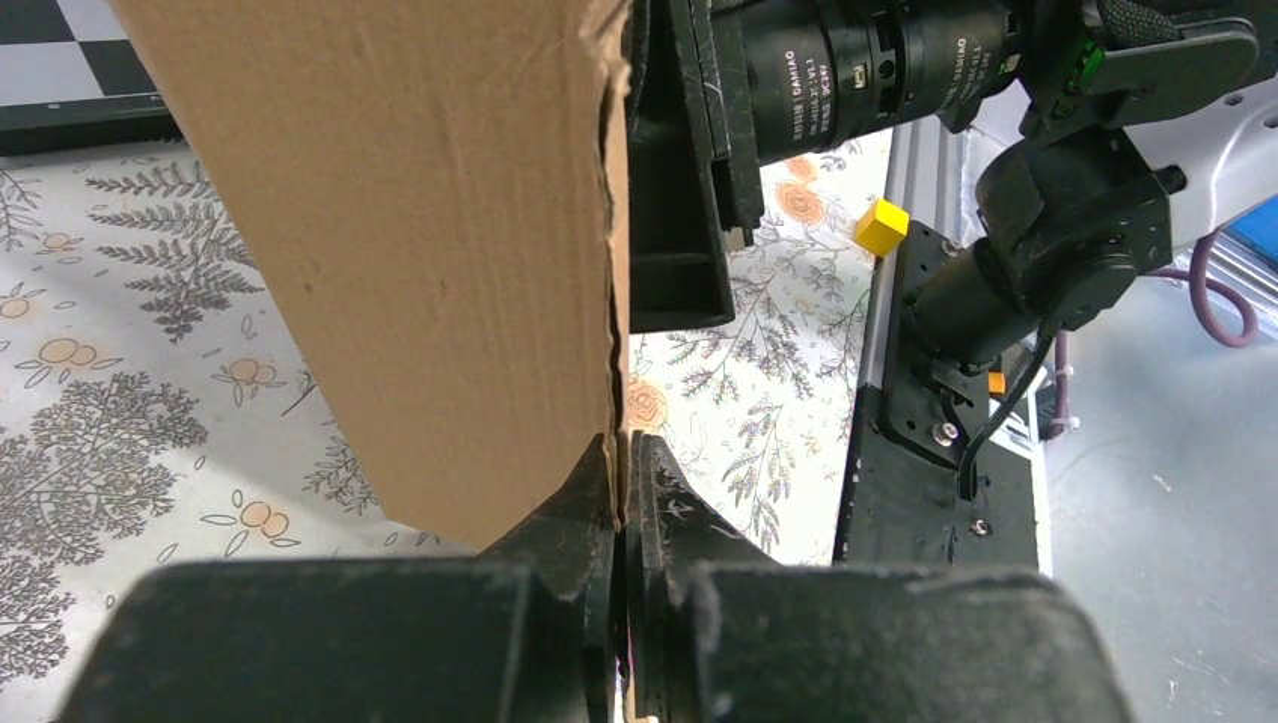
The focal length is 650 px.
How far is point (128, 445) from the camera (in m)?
0.23
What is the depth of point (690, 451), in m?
0.32
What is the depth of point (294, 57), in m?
0.10
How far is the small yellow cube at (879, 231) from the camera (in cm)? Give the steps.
Actual size ≈ 3.6 cm
Edges: (867, 250), (896, 206)
Size in pixels = √((896 - 867)² + (250 - 206)²) = 53 px
Depth = focal length × actual size / size in pixels = 650 × 3.6 / 53 = 44.2 cm
